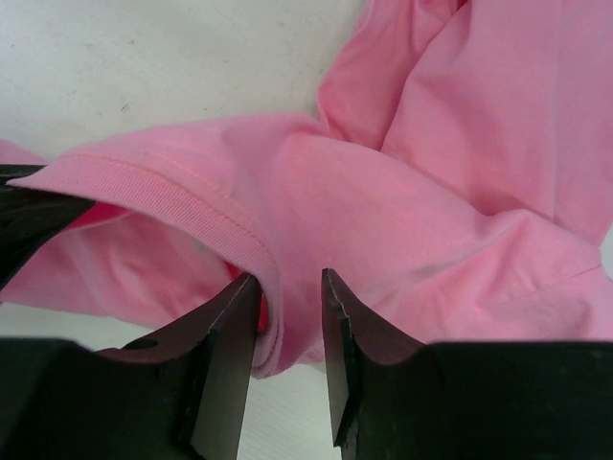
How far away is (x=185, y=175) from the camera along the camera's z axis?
0.14m

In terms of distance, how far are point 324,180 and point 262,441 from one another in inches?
7.84

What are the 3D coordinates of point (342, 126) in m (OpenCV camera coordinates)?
(0.023, -0.069, 0.237)

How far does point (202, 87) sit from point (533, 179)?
0.710ft

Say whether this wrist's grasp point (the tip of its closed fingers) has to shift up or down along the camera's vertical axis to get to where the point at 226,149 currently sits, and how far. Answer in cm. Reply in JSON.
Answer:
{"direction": "up", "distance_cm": 5.2}

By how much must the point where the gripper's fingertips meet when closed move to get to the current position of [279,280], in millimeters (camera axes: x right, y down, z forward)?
(-5, 2, 4)

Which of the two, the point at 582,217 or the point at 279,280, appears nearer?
the point at 279,280

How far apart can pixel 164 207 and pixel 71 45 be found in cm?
20.9

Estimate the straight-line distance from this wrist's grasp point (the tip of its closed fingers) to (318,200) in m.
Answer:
0.06

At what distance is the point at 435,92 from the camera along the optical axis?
0.21m

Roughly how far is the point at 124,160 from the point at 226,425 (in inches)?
3.88

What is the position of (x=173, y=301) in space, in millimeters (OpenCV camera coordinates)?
(-87, 43, 246)

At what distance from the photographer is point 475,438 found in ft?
0.10

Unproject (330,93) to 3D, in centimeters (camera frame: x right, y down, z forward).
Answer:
(1.5, -8.6, 22.8)

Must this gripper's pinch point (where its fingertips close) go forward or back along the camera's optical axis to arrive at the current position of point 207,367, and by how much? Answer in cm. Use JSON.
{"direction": "back", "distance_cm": 7.8}

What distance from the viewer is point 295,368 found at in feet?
0.88

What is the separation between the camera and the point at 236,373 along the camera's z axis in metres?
0.10

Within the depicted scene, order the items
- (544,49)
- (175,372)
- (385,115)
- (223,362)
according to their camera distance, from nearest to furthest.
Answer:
1. (175,372)
2. (223,362)
3. (544,49)
4. (385,115)

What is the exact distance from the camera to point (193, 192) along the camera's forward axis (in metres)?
0.14

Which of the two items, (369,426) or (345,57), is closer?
(369,426)

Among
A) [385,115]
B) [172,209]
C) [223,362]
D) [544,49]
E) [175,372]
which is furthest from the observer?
[385,115]

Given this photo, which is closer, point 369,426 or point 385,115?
point 369,426

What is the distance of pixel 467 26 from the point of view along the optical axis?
0.670 ft

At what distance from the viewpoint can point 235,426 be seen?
102 millimetres

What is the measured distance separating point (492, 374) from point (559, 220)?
261 millimetres

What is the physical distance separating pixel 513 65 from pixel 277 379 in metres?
0.24

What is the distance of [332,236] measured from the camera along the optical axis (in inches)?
7.74
